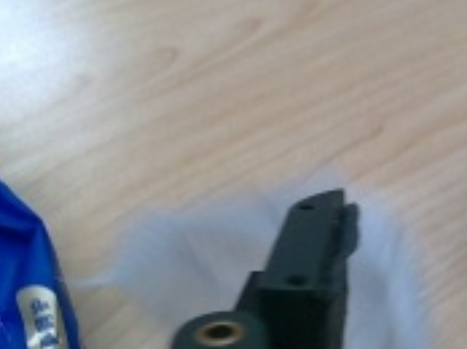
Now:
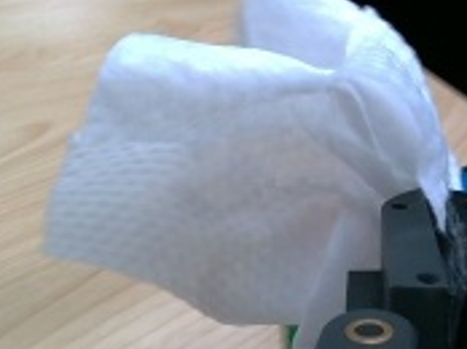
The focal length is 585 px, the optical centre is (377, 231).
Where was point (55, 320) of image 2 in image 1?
hidden
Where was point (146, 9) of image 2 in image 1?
out of view
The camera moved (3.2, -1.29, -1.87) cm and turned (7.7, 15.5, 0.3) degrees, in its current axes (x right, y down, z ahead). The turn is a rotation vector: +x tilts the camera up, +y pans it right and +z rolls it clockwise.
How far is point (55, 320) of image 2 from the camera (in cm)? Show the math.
Same point in image 1: hidden, so can't triangulate
Depth ~ 22.7 cm
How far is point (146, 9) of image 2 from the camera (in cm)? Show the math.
Same point in image 1: out of view, so can't triangulate
Depth ~ 43.0 cm
